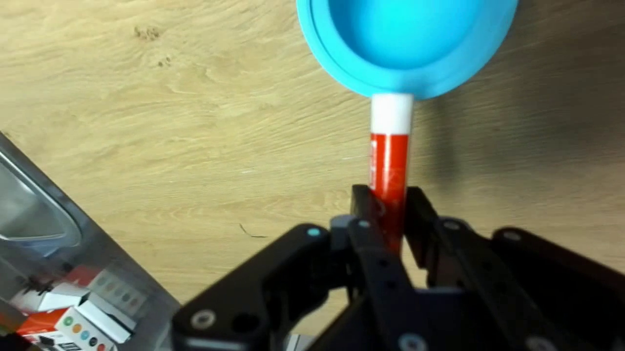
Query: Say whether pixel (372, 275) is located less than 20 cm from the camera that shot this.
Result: yes
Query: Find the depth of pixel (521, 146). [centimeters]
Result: Roughly 26.4 cm.
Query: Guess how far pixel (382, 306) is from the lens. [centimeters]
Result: It's roughly 7.9 cm from the lens.
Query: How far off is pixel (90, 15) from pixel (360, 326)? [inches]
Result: They're about 13.7 in apart.
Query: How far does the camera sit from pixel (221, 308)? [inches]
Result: The camera is 3.4 in from pixel (221, 308).
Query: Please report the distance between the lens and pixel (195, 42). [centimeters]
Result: I'd estimate 29.1 cm.
